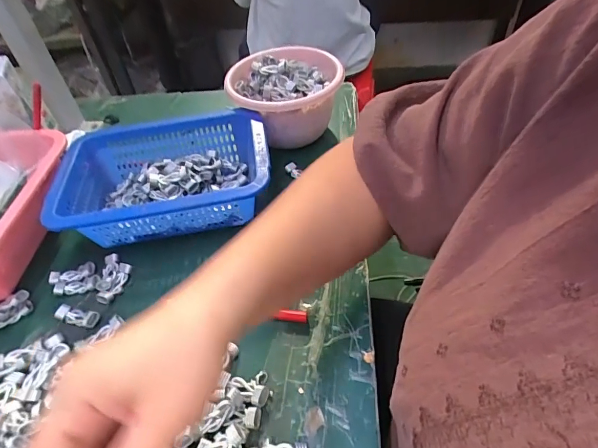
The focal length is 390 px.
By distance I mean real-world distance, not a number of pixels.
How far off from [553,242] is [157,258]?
36.4cm

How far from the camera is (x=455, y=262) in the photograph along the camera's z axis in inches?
8.56

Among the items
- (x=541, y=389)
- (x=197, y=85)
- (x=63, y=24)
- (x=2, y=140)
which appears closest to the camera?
(x=541, y=389)

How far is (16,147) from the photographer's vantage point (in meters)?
0.447

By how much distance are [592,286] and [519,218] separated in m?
0.045

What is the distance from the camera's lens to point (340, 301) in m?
0.366

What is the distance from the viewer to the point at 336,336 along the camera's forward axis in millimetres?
342

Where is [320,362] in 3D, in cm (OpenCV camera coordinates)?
(1.8, 11.7, 32.8)

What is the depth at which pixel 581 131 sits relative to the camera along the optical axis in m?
0.172

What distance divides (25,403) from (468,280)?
351 millimetres

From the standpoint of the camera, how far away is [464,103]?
236 mm

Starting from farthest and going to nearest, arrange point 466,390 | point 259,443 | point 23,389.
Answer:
point 23,389 → point 259,443 → point 466,390

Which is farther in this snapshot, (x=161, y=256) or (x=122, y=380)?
(x=161, y=256)

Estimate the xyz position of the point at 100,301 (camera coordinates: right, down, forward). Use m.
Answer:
(-0.194, 0.076, 0.383)

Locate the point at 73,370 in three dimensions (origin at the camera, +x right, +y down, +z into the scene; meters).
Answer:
(-0.098, 0.064, 0.171)

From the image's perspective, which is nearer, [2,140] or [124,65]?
[2,140]

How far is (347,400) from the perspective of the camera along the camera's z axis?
12.05 inches

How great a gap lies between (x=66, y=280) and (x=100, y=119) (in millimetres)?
310

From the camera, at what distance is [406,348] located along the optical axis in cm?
22.9

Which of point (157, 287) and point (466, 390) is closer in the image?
point (466, 390)

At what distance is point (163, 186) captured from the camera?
0.427m

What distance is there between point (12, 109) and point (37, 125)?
63 millimetres

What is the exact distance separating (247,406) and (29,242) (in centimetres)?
28.4
